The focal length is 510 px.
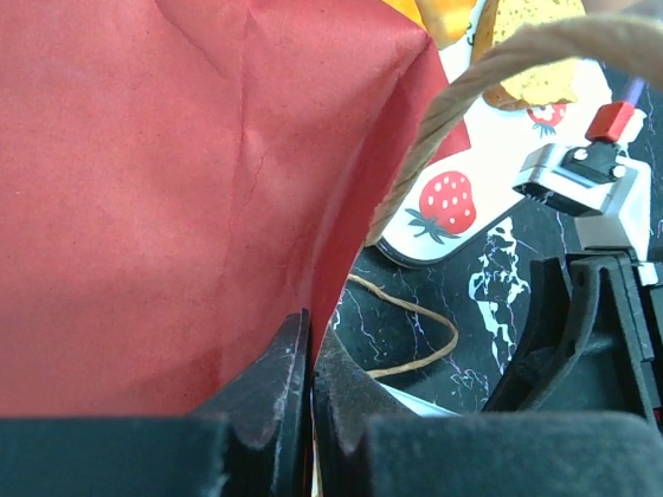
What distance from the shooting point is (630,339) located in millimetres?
229

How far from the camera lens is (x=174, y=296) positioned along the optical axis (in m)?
0.175

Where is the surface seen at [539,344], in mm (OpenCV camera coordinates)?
(114, 53, 281)

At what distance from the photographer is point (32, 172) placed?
0.579 feet

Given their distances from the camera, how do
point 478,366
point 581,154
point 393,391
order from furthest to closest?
point 478,366
point 393,391
point 581,154

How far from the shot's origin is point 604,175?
0.254 m

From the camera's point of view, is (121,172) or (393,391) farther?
(393,391)

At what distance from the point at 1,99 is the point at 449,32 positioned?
0.949 feet

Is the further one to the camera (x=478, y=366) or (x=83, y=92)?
(x=478, y=366)

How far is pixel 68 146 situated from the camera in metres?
0.180

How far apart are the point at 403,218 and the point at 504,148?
0.365 feet

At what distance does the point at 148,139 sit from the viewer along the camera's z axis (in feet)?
0.603

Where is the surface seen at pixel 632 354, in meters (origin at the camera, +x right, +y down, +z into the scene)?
(0.134, 0.047, 0.228)

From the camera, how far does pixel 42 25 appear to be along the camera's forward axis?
183 millimetres

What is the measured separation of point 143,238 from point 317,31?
9.6cm

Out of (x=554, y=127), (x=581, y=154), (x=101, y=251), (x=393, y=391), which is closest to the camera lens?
(x=101, y=251)

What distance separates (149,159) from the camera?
0.183m

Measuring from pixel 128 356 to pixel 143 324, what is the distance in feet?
0.038

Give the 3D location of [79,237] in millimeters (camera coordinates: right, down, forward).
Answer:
(-87, -4, 175)

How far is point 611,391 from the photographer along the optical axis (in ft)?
0.792

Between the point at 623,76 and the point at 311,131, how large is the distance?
0.412 meters

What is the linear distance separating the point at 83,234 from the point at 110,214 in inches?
0.45

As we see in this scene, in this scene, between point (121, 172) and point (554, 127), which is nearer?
point (121, 172)
